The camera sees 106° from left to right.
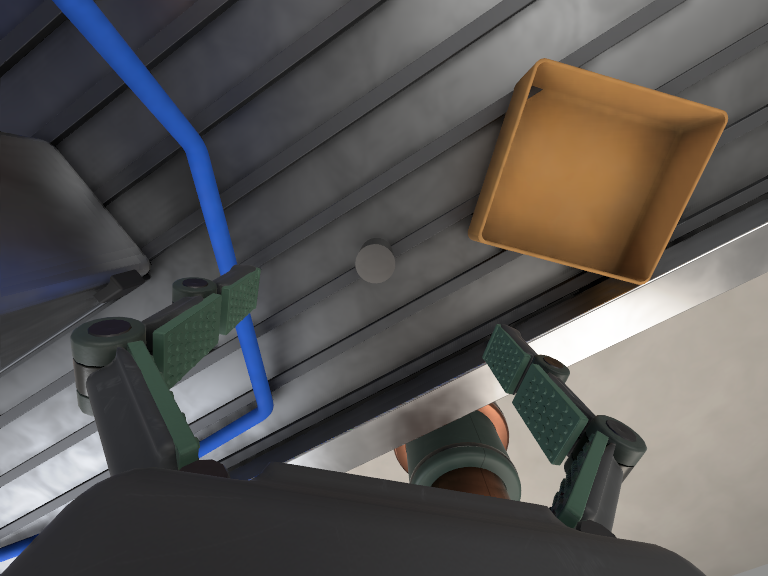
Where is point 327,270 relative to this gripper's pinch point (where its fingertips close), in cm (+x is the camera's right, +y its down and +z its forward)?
(-7.1, -3.9, 21.2)

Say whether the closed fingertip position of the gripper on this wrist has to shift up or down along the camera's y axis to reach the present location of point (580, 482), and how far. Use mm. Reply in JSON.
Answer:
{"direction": "down", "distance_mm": 36}

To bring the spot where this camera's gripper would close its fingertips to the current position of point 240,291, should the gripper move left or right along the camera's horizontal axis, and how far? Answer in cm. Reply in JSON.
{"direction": "left", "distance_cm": 6.6}

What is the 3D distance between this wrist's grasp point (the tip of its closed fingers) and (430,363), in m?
0.267

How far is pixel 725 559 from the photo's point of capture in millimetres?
1751

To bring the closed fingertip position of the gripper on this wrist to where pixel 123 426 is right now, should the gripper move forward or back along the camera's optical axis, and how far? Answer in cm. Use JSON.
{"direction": "back", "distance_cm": 10.4}

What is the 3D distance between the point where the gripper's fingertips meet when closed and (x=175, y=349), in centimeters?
9.9

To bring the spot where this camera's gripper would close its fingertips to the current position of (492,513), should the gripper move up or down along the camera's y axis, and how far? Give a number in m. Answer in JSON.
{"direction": "down", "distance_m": 0.022}

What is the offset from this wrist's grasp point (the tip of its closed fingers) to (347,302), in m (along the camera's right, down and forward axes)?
(-0.047, 0.004, 0.224)

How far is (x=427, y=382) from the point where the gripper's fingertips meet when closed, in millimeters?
256

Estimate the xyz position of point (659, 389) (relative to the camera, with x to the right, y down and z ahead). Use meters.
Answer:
(1.350, 0.498, 1.419)

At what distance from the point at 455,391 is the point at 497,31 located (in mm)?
414

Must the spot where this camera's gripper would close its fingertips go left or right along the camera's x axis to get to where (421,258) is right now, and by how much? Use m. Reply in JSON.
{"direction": "right", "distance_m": 0.052}

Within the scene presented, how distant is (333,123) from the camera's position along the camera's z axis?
1.070 feet

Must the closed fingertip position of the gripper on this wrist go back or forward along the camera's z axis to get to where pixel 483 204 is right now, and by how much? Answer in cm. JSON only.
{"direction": "forward", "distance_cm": 15.2}

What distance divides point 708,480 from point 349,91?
2.542m

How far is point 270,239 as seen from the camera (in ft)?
1.214

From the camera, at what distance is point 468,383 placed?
372mm

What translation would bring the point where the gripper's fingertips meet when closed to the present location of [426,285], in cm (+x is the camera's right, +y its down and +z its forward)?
(6.0, -1.9, 21.8)

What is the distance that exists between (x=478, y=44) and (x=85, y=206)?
470 mm
